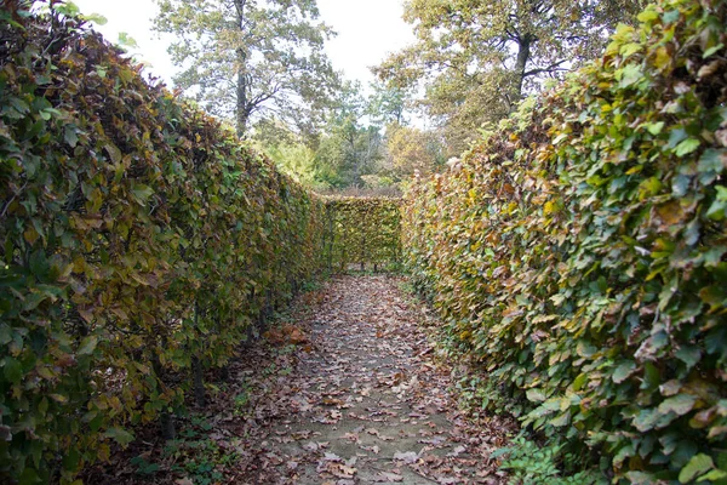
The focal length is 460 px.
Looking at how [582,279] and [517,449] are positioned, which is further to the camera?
[517,449]

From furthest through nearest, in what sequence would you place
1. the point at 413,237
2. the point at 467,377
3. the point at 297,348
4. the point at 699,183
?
the point at 413,237 → the point at 297,348 → the point at 467,377 → the point at 699,183

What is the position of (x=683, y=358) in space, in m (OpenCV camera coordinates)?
(1.21, 0.44, 1.75)

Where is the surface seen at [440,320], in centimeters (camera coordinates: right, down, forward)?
(119, 121, 717)

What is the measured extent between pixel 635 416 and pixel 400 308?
7408 millimetres

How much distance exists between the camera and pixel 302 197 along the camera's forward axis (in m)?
9.85

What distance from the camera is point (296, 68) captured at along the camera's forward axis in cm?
2217

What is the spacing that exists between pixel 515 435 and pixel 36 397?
128 inches

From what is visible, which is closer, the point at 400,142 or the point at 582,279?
the point at 582,279

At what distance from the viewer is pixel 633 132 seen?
84.6 inches

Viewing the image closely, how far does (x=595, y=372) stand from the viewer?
7.57ft

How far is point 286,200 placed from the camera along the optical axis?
808cm

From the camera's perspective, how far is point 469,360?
199 inches

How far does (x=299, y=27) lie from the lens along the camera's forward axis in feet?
71.7

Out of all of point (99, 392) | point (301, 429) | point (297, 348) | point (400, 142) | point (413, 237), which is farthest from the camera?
point (400, 142)

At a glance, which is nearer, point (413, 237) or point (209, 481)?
point (209, 481)

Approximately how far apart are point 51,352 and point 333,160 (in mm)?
42659

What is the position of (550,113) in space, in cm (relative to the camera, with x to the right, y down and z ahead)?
(134, -93, 332)

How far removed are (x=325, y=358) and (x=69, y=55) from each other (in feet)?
15.7

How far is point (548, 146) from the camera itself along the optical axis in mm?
3219

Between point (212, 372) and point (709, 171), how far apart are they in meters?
4.86

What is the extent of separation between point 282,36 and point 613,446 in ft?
75.3

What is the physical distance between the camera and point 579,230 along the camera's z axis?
2596mm
